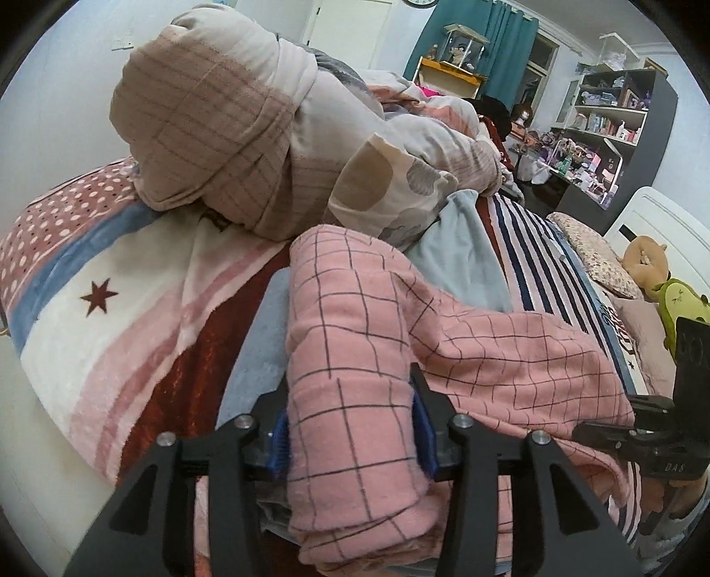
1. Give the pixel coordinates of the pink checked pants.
364,329
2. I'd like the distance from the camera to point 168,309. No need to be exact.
9 inches
